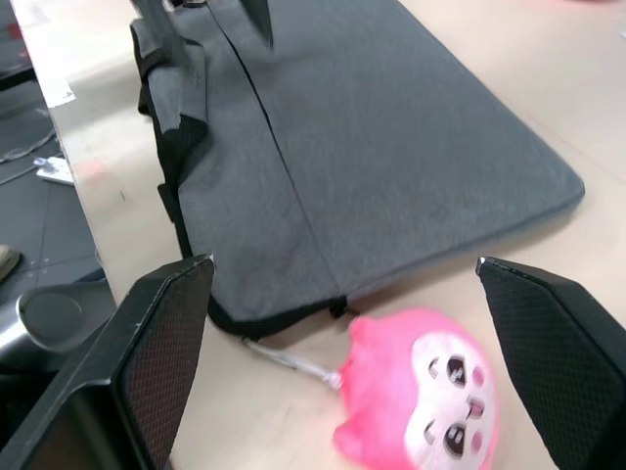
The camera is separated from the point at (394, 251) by 8.8 inches.
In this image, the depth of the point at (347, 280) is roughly 8.5 inches.
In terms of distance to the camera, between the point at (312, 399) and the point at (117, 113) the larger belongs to the point at (117, 113).
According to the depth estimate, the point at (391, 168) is 10.2 inches from the camera.
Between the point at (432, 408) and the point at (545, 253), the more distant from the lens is the point at (545, 253).
